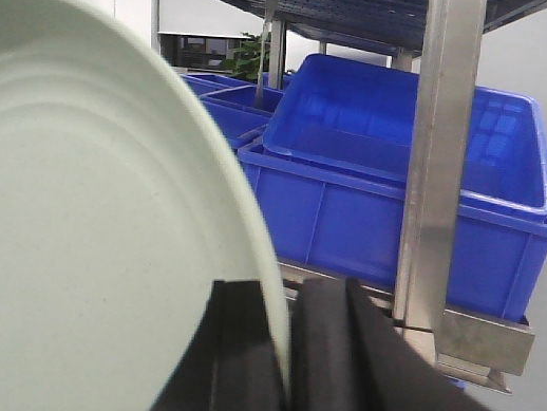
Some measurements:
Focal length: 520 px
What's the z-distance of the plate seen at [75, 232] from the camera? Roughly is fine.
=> 169 millimetres.
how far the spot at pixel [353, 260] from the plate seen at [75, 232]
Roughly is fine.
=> 632 millimetres.
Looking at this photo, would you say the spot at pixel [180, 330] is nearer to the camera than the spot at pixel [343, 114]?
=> Yes.
